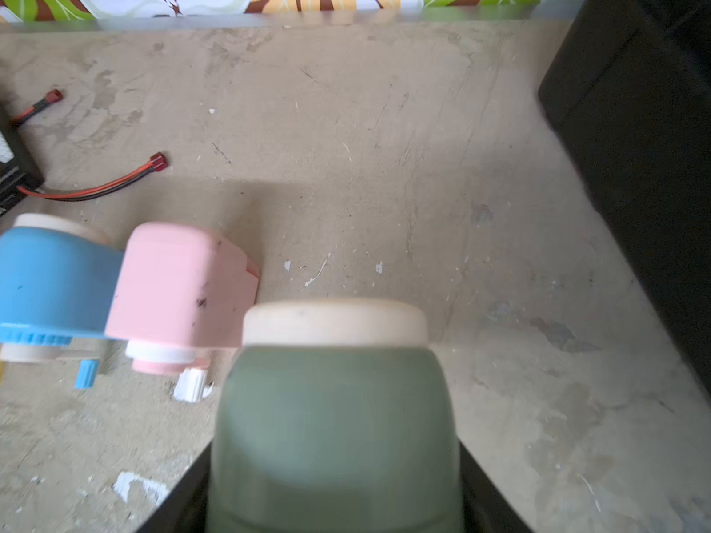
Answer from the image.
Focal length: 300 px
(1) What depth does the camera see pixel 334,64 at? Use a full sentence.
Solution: The z-distance from the camera to pixel 334,64 is 28.0 cm.
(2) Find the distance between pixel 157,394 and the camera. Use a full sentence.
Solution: The camera depth at pixel 157,394 is 21.1 cm.
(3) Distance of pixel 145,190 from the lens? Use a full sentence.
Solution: The camera's distance to pixel 145,190 comes out to 25.4 cm.
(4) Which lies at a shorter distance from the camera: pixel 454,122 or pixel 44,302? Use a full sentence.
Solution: Looking at pixel 454,122 and pixel 44,302, the camera sits closer to pixel 44,302.
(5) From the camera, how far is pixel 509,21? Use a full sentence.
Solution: From where the picture was taken, pixel 509,21 is about 28.3 cm away.
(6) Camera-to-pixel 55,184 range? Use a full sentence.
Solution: The z-distance from the camera to pixel 55,184 is 26.0 cm.
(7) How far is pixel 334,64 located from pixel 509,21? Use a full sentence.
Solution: A straight line from pixel 334,64 to pixel 509,21 would be 16.0 cm long.
